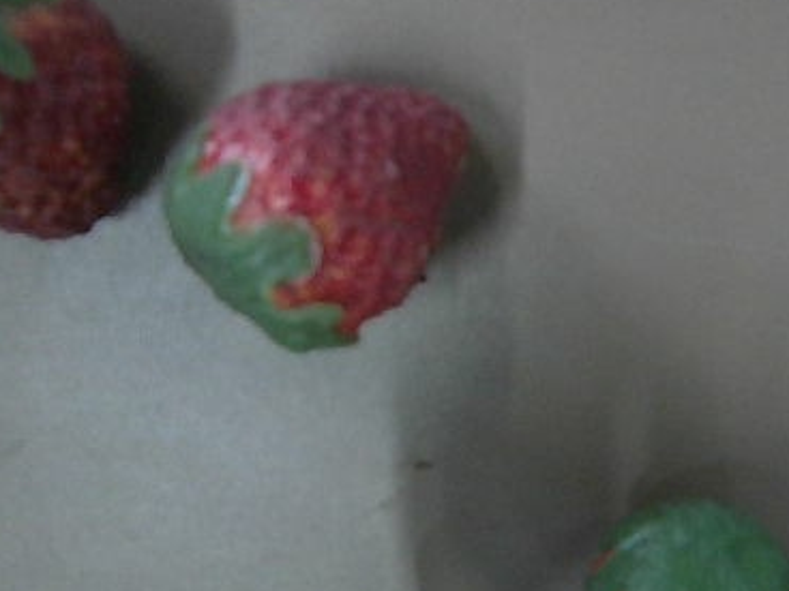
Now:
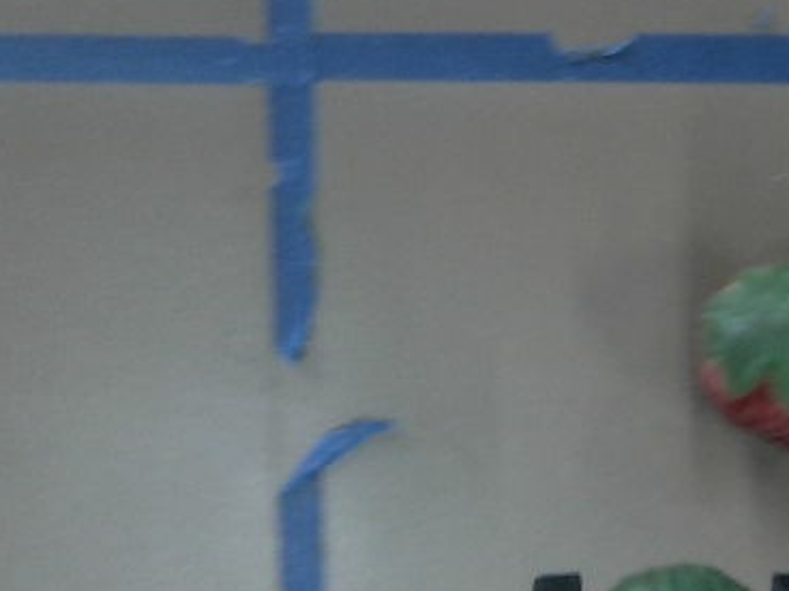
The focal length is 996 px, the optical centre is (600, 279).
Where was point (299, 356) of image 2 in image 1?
out of view
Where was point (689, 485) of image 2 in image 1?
out of view
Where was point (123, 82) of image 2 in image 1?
out of view
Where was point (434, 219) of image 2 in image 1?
out of view
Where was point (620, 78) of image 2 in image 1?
out of view
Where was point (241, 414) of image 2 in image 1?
out of view
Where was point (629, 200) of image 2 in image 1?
out of view
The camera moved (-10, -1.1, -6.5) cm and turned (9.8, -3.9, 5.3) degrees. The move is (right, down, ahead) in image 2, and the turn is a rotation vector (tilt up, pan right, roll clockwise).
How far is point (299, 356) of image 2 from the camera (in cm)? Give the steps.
Same point in image 1: out of view, so can't triangulate
Estimated depth ≈ 20.8 cm
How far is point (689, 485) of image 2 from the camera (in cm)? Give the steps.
Same point in image 1: out of view, so can't triangulate
Estimated depth ≈ 20.6 cm
